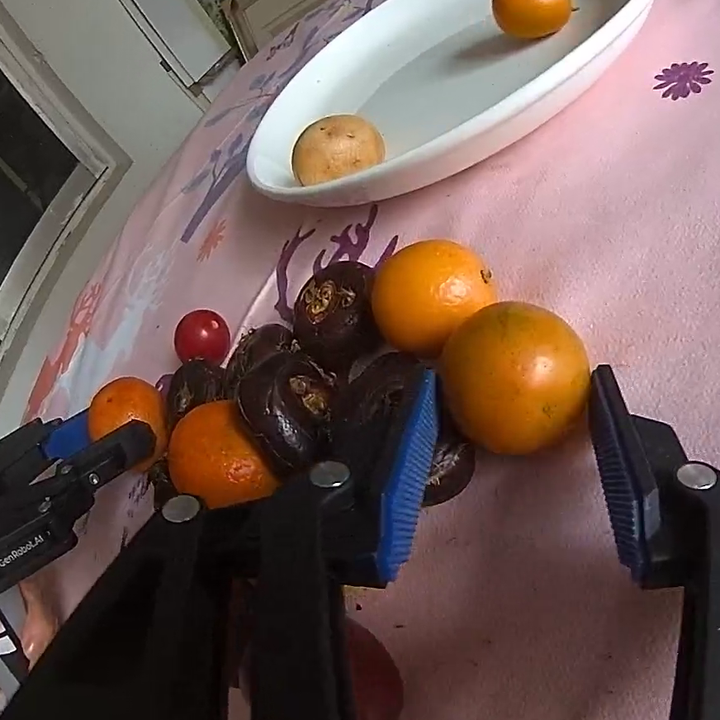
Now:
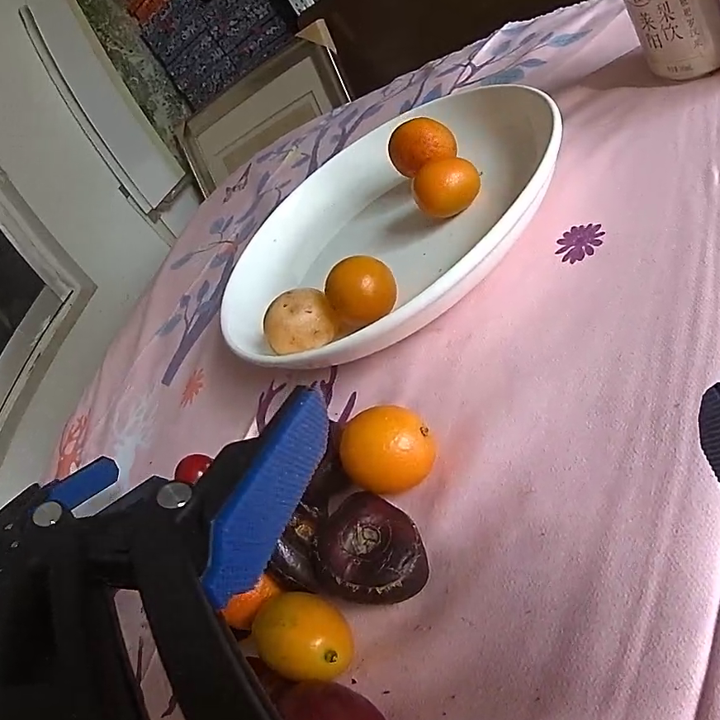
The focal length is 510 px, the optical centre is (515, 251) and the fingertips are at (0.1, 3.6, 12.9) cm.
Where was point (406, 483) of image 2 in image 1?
[456, 339]
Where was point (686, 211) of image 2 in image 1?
out of view
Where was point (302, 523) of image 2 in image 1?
[312, 391]
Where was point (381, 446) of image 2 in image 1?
[427, 290]
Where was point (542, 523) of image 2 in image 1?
[634, 409]
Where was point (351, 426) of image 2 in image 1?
[389, 268]
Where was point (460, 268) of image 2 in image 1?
[538, 85]
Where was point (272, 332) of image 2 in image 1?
[302, 160]
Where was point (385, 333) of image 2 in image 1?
[438, 154]
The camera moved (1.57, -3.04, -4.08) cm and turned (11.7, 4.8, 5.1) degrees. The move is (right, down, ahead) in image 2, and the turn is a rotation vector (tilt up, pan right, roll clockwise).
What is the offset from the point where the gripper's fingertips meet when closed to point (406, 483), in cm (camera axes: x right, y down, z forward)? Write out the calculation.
In image 1: (456, 339)
Lens distortion: too large to triangulate
Estimated depth ≈ 17.3 cm
Right of the camera ≈ -4.1 cm
Down from the camera ≈ 8.6 cm
Offset = (right, down, depth) − fingertips = (-4.1, 8.6, 17.3) − (0.1, 3.6, 12.9) = (-4.2, 5.0, 4.4) cm
Would the fingertips close on that exact spot? no
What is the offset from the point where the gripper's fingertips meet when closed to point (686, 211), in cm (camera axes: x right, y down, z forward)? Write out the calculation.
In image 1: out of view, so can't triangulate
Estimated depth ≈ 23.0 cm
Right of the camera ≈ 8.0 cm
Down from the camera ≈ -1.9 cm
Offset = (right, down, depth) − fingertips = (8.0, -1.9, 23.0) − (0.1, 3.6, 12.9) = (7.9, -5.5, 10.1) cm
Would the fingertips close on that exact spot? no
